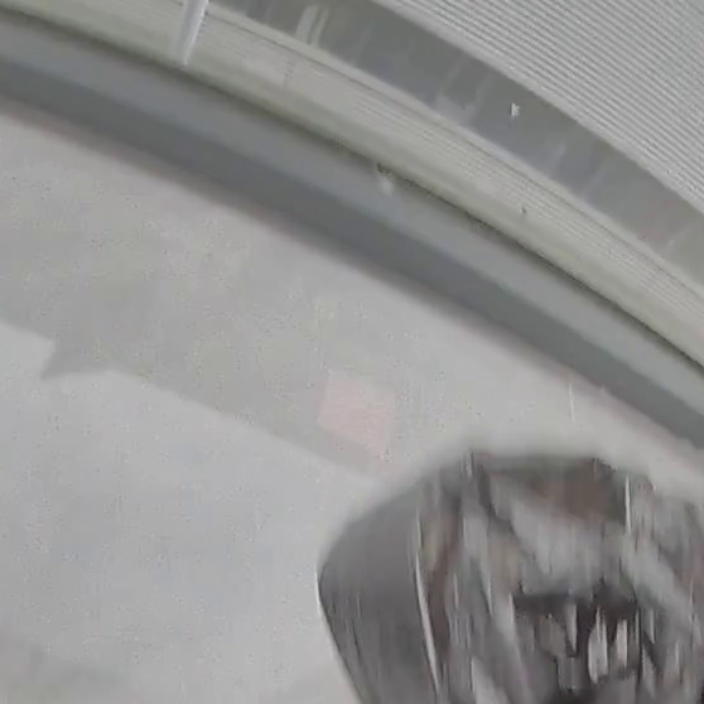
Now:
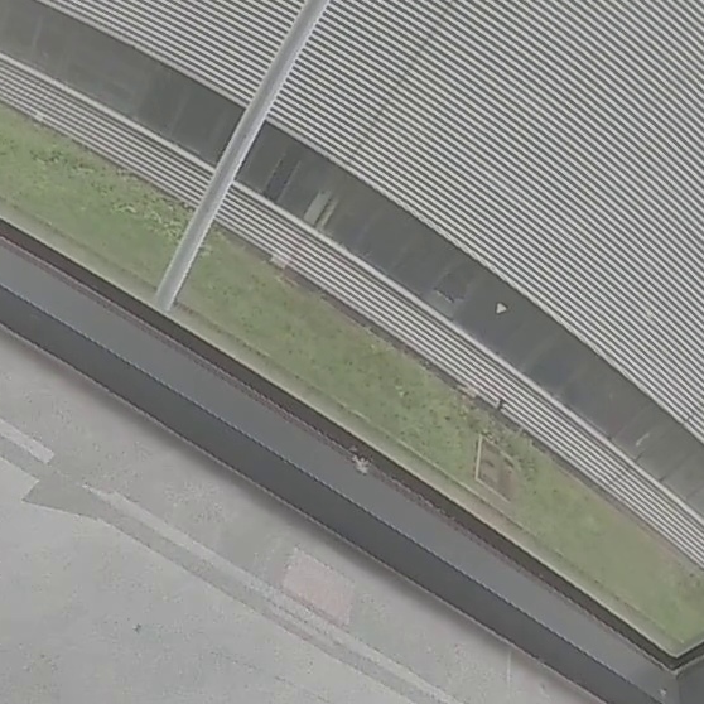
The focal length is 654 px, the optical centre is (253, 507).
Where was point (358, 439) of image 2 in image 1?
[379, 161]
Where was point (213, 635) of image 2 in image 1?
[243, 361]
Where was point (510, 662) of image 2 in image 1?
[573, 393]
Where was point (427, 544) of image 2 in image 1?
[468, 263]
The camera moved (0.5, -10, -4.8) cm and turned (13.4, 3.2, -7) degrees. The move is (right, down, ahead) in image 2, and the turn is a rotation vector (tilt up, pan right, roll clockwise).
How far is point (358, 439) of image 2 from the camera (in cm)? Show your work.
Same point in image 1: (379, 161)
Lens distortion: too large to triangulate
Depth by eye ≈ 68.1 cm
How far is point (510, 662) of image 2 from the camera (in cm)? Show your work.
Same point in image 1: (573, 393)
Lens distortion: too large to triangulate
Depth by eye ≈ 66.9 cm
